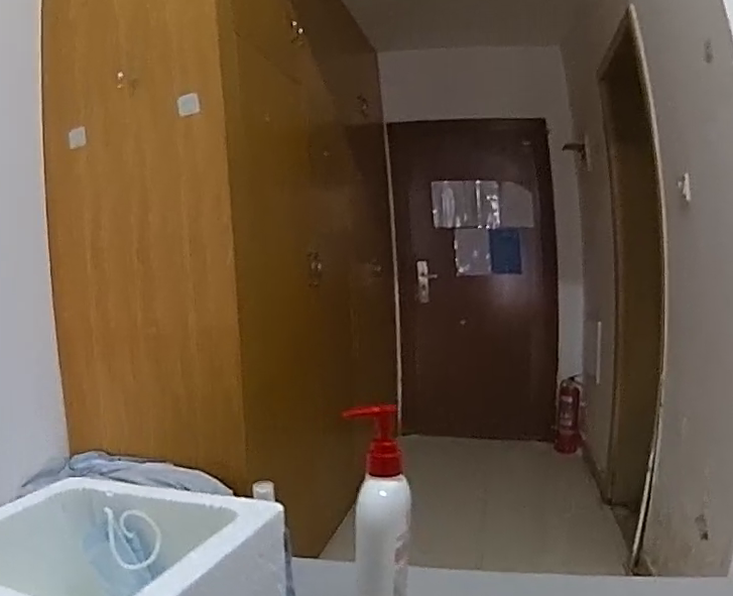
### Let me know the depth of the spot at pixel (384, 560). A rough figure will do.
0.4 m

### How far back from the lens is the spot at pixel (567, 180)? A rough figure will do.
3.8 m

### Is the spot at pixel (380, 218) nearer to the camera than the spot at pixel (60, 273), or the other way round?
the spot at pixel (60, 273)

### Tell which is farther away: the spot at pixel (191, 342) or the spot at pixel (482, 405).
the spot at pixel (482, 405)

### Tell me the distance from the viewpoint to the spot at pixel (391, 298). A rough figure will do.
4.0 m

### What's the as-the-crow-flies distance from the spot at pixel (380, 218) to the spot at pixel (391, 298)? A rough figure will do.
0.6 m

